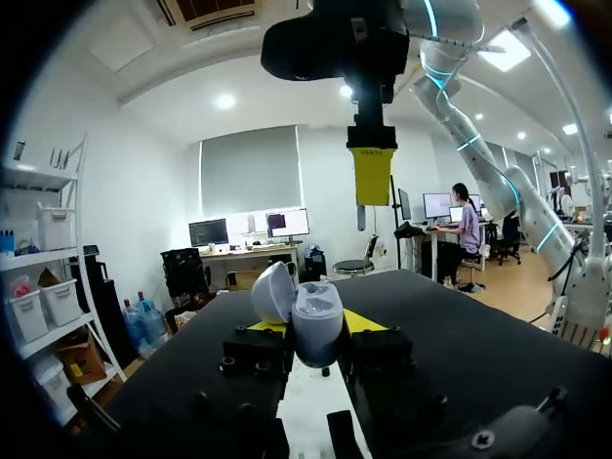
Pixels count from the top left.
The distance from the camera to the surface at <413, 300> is 0.4 m.
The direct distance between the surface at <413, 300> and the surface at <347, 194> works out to 2.6 m.
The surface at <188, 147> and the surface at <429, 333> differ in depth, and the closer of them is the surface at <429, 333>.
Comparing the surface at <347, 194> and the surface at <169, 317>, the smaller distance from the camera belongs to the surface at <169, 317>.
